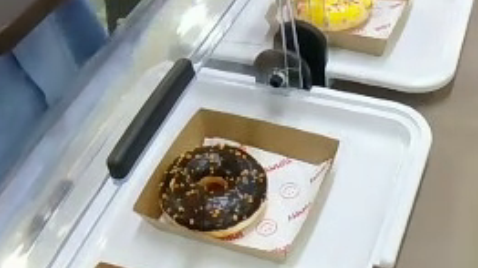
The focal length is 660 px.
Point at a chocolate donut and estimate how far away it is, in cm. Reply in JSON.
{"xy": [214, 192], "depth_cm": 54.2}
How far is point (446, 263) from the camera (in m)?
0.539
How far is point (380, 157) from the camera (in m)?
0.595
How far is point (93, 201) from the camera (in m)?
0.342
